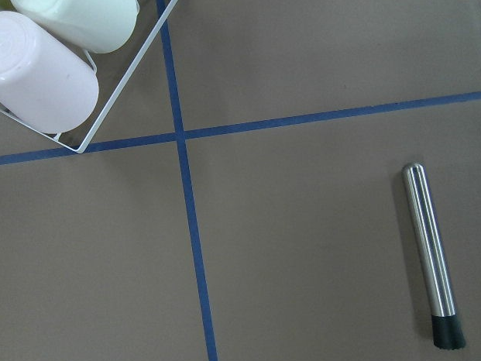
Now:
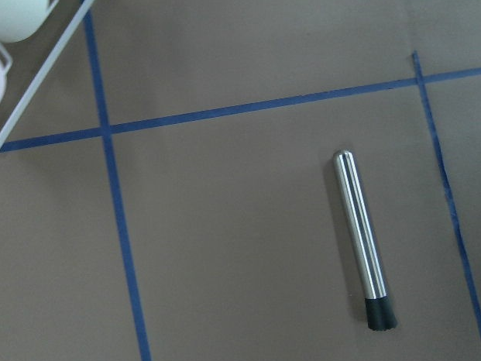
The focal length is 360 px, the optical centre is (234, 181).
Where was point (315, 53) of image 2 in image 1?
[386, 64]
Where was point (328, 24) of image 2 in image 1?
[400, 34]
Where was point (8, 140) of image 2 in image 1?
[92, 142]
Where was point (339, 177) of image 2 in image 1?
[409, 190]
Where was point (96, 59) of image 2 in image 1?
[173, 67]
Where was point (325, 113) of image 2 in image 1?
[395, 124]
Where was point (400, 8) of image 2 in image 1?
[476, 18]
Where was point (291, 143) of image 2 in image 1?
[359, 154]
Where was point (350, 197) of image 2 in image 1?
[420, 211]
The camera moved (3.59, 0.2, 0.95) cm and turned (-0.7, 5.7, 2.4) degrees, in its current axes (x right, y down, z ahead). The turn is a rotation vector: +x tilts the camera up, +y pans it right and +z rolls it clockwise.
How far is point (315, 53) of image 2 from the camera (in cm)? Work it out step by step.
In image 1: (386, 64)
Lens distortion: small
Corrected for the turn = (386, 64) rotated by (0.7, -5.7, -2.4) degrees = (341, 58)
Disparity in x = 341 − 315 = 26 px
Pixels from centre = 341 − 234 = 107 px
Depth = (focal length × move right − pixels from centre × move ahead) ÷ disparity = (360 × 3.59 − 107 × 0.95) ÷ 26 = (1292.4 − 101.65) ÷ 26 = 1190.75 ÷ 26 = 45.8 cm
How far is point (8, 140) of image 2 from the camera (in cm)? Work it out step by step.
In image 1: (92, 142)
Lens distortion: small
Corrected for the turn = (92, 142) rotated by (0.7, -5.7, -2.4) degrees = (47, 143)
Disparity in x = 47 − 8 = 39 px
Pixels from centre = 47 − 234 = -187 px
Depth = (focal length × move right − pixels from centre × move ahead) ÷ disparity = (360 × 3.59 − (-187) × 0.95) ÷ 39 = (1292.4 − (-177.65)) ÷ 39 = 1470.05 ÷ 39 = 37.7 cm
